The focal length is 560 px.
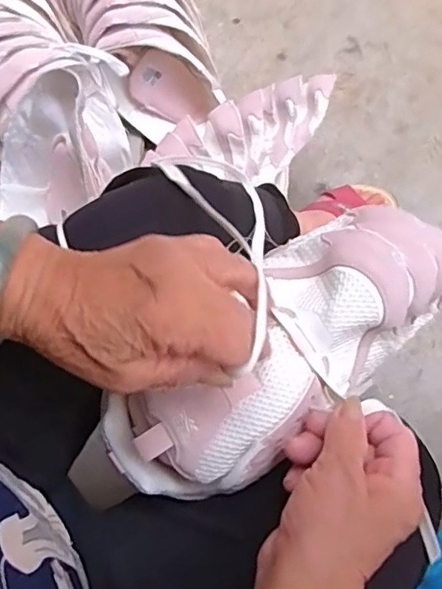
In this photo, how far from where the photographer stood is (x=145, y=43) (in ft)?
2.323

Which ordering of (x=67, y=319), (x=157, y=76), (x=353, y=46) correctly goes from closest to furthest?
1. (x=67, y=319)
2. (x=157, y=76)
3. (x=353, y=46)

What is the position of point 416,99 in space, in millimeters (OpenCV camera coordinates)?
(297, -296, 831)

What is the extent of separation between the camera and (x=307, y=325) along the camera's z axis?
0.347 m

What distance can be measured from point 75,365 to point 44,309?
0.030 m

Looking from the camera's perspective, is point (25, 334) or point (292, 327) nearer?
point (25, 334)

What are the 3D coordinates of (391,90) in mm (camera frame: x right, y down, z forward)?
(260, -310, 834)

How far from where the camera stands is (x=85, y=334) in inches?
10.13

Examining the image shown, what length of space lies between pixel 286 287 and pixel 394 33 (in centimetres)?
67.2

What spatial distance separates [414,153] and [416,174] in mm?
37

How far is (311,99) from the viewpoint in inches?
25.85

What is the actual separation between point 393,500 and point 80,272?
189 mm

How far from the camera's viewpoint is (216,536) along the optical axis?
351 mm

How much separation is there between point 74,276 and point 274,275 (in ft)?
0.501

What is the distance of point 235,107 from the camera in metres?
0.655

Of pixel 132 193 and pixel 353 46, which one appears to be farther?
pixel 353 46

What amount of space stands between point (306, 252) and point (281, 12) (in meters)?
0.628

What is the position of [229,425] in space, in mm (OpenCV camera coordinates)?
(5, 76, 335)

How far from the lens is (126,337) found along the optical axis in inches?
10.11

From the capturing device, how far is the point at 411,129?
81.8cm

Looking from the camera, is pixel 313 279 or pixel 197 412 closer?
pixel 197 412

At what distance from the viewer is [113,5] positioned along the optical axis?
70.7cm

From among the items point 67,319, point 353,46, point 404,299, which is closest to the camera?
point 67,319
